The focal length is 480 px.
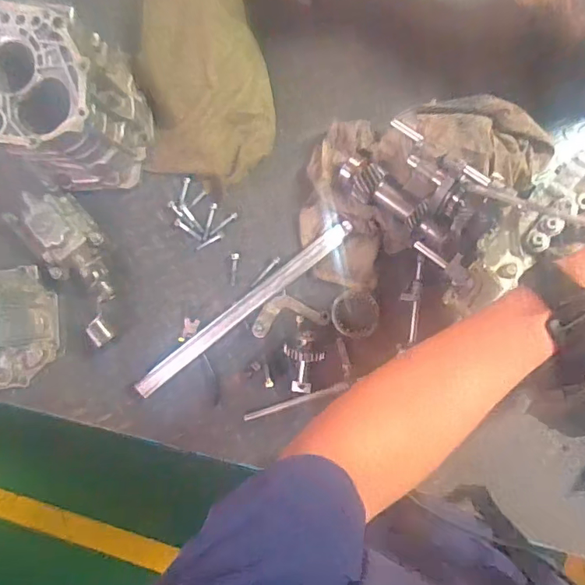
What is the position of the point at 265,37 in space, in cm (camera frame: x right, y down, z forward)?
(-4.0, -36.7, 69.6)

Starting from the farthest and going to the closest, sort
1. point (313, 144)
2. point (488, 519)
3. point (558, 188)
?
point (313, 144) → point (488, 519) → point (558, 188)

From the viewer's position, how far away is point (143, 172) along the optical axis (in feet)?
2.344

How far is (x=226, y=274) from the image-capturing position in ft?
2.351

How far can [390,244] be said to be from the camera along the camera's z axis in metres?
0.683

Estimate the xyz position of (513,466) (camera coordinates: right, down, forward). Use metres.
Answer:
(0.316, 0.249, 0.686)

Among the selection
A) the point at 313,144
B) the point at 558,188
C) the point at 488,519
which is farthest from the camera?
the point at 313,144

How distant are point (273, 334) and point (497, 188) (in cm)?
35.6

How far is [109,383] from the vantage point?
2.412 ft

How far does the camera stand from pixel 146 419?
2.382ft

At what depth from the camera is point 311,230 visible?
69.7 cm

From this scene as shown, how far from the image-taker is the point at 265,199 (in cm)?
70.0

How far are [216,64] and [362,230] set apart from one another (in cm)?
29.8

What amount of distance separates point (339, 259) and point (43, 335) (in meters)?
0.454

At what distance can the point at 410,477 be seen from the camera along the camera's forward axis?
1.106ft

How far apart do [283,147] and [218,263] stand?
0.194 m

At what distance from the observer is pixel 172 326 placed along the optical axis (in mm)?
717

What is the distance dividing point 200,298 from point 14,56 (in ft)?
1.281

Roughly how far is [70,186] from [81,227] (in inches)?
2.46

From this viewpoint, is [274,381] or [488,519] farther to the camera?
[274,381]

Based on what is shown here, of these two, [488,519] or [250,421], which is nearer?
[488,519]

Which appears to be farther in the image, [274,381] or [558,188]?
[274,381]

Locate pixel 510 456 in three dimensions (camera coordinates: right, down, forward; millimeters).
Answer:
(313, 237, 690)
